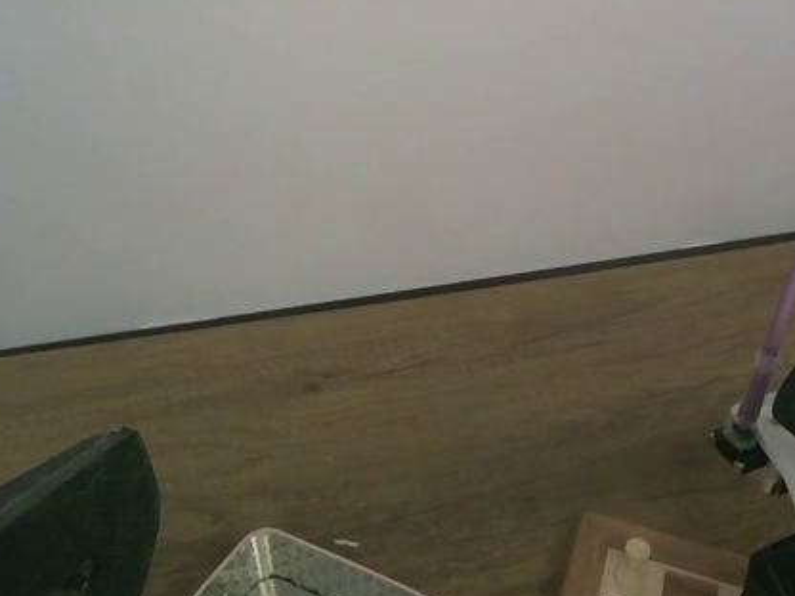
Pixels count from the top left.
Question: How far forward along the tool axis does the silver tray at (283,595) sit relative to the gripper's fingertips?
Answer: 221 millimetres.

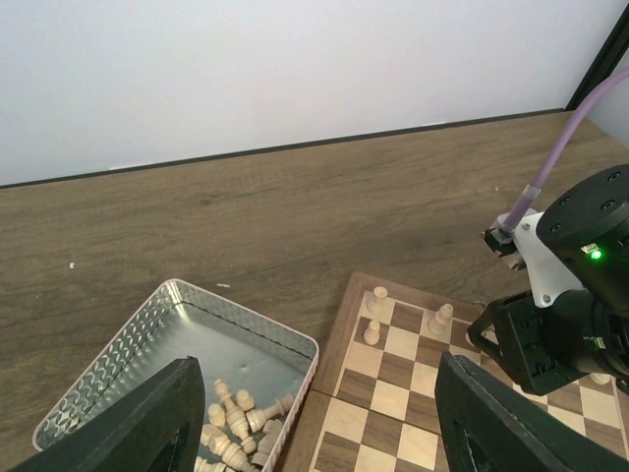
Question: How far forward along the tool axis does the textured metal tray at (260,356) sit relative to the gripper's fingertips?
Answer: 229 millimetres.

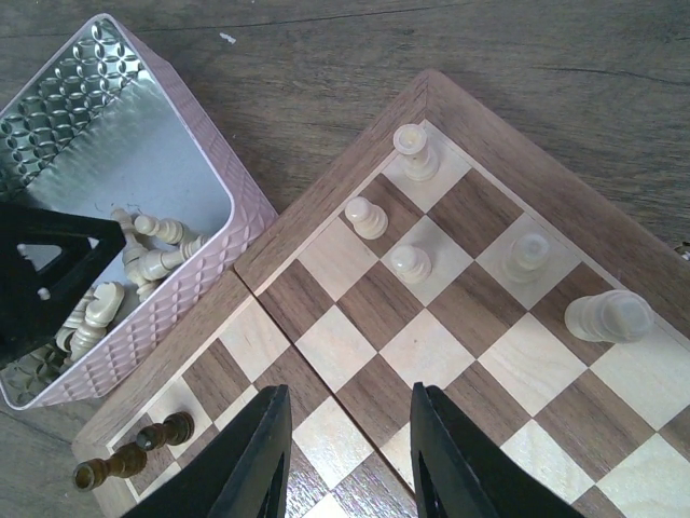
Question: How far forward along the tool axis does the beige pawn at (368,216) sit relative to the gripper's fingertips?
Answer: 99 millimetres.

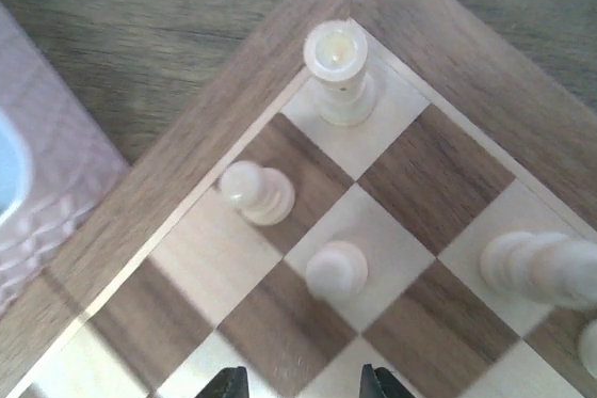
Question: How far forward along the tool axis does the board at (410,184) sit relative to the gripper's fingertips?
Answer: 40 millimetres.

